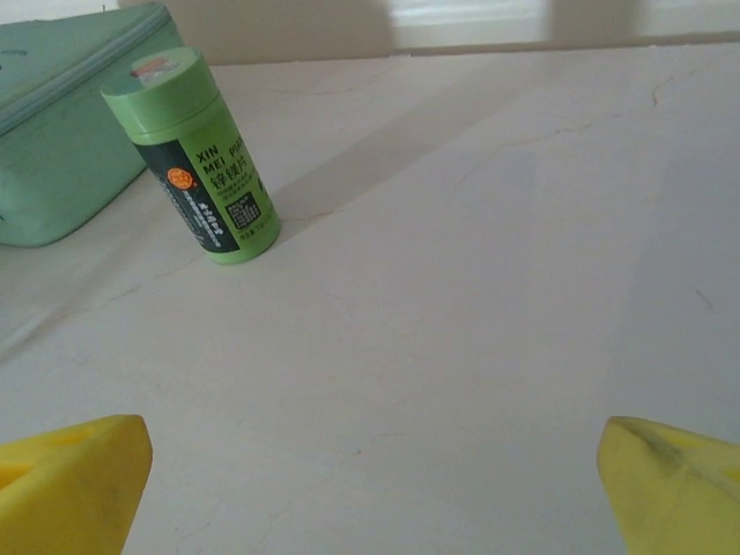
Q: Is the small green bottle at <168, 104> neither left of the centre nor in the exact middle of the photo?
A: No.
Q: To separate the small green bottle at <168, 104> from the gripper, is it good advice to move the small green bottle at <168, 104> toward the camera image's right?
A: No.
